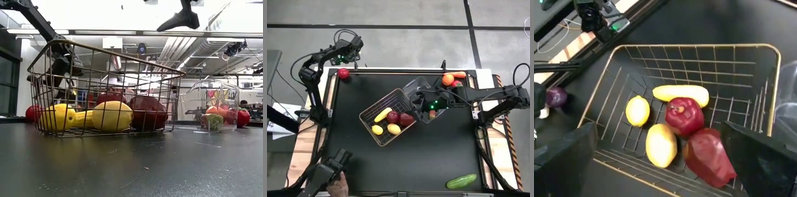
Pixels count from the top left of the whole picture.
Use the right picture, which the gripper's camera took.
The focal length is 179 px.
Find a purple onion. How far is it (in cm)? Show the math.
Position in the image: (556, 97)
Endpoints: (557, 86), (557, 107)
Apparent size = 107 - 86 = 21 px
Real size: about 6.4 cm
Depth = focal length * real size / apparent size = 179 * 6.4 / 21 = 54.6 cm
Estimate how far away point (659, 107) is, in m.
0.413
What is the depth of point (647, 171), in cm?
36.2
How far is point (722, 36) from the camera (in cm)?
42.2
